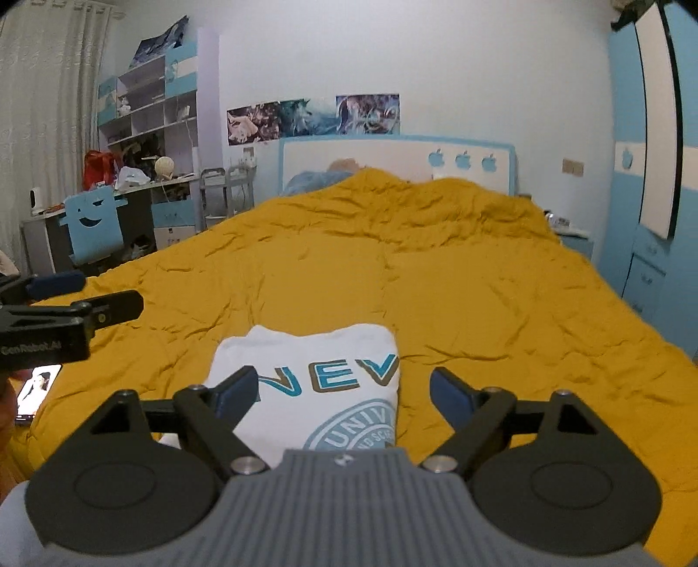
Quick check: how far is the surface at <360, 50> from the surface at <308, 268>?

180 cm

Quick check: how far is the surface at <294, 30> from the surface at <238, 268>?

201 cm

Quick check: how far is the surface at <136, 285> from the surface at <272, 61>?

200 cm

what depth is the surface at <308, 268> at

89 cm

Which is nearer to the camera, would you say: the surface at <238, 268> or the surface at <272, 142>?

the surface at <238, 268>

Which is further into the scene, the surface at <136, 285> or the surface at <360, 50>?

the surface at <360, 50>

